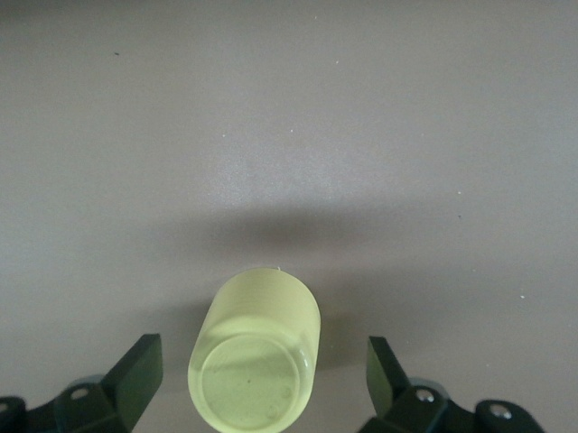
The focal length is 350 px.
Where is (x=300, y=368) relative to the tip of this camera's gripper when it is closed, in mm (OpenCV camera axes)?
(15, 7, -10)

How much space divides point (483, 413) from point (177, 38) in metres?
0.26

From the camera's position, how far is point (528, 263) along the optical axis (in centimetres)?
23.6

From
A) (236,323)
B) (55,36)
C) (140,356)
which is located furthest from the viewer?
(55,36)

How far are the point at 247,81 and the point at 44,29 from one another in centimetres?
14.2

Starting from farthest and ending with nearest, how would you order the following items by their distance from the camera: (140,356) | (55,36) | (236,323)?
(55,36), (236,323), (140,356)

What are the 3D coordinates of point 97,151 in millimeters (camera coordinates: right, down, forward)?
(-132, -45, 236)

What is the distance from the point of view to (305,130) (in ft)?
0.77

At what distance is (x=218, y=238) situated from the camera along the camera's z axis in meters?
0.24

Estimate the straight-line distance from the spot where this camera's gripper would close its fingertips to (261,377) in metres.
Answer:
0.01

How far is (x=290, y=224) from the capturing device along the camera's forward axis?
236mm

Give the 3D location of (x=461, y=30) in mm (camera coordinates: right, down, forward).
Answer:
(115, -127, 234)

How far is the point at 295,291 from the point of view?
21.1 centimetres

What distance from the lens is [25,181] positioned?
23.6 centimetres

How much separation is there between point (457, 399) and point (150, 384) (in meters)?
0.20

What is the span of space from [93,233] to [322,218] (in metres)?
0.16

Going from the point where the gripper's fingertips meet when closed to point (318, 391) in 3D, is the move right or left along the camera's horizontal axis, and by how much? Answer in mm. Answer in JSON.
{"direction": "right", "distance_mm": 29}

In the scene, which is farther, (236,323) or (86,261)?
(86,261)

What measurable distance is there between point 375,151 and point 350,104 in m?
0.04

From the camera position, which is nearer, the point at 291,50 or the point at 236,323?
the point at 236,323

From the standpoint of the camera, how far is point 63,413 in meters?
0.10

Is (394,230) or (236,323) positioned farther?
(394,230)

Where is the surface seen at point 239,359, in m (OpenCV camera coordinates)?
(-0.023, 0.062, 0.152)

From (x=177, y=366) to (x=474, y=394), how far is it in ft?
0.67

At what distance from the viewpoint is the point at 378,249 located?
0.776 ft

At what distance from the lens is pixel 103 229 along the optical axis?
0.776ft

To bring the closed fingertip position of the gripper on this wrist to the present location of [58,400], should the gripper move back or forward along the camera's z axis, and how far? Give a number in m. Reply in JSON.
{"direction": "back", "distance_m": 0.061}
